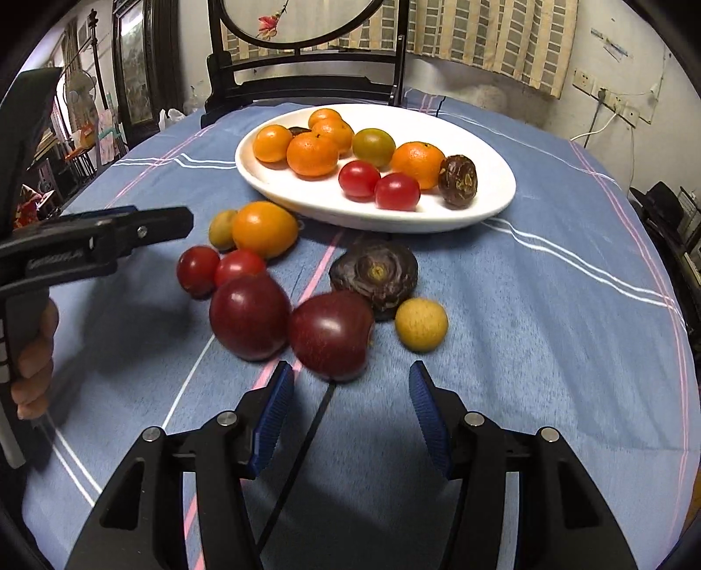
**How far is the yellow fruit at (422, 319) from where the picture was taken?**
About 11.9 centimetres from the camera.

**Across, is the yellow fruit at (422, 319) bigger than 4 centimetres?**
nope

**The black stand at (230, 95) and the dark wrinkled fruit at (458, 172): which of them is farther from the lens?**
The black stand is more distant.

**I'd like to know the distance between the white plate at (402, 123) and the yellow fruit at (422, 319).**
~27.7 centimetres

